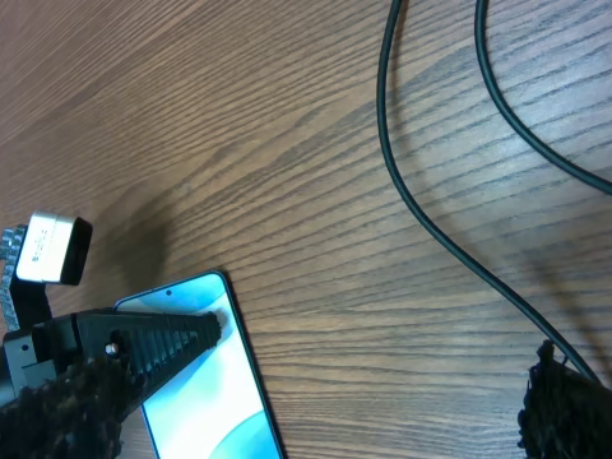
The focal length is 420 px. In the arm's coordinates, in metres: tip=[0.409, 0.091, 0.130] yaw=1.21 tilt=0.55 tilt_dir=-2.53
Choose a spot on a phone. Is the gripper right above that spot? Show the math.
Phone: at (209, 416)
Where the gripper would land: (450, 264)
Gap right in the picture ≈ -0.169 m
Gap up in the picture ≈ -0.133 m
Picture right, in the arm's axes = (cos(yaw), sin(yaw)) = (cos(1.21), sin(1.21)) = (0.353, 0.936)
Picture up, in the arm's axes = (-sin(yaw), cos(yaw)) = (-0.936, 0.353)
Move = gap right * picture right + gap up * picture up = -0.169 * (0.353, 0.936) + (-0.133) * (-0.936, 0.353) = (0.065, -0.205) m
New position = tip + move = (0.409, 0.091) + (0.065, -0.205) = (0.474, -0.114) m
Distance to move = sqrt(0.065^2 + (-0.205)^2) = 0.215 m
Lined up (within 0.02 m)? 0.215 >= 0.02, so no
